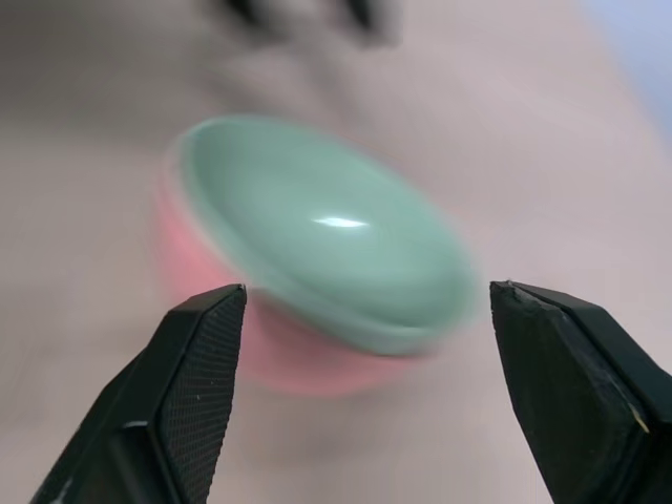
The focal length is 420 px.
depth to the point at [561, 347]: 6.9 centimetres.
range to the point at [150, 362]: 6.5 centimetres.
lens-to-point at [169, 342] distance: 6.9 centimetres.
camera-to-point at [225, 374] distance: 8.9 centimetres.
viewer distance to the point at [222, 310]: 8.6 centimetres.
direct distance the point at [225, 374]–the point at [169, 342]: 2.3 centimetres.
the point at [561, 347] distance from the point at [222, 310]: 6.4 centimetres.
